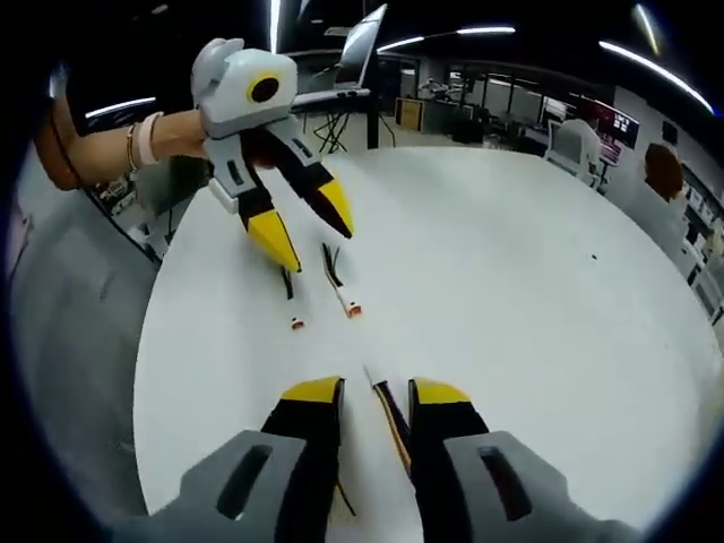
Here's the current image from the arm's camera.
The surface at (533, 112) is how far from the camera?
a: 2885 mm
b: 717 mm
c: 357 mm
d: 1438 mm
a
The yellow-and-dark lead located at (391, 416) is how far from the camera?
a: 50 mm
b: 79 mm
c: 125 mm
c
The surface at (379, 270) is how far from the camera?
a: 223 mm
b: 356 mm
a
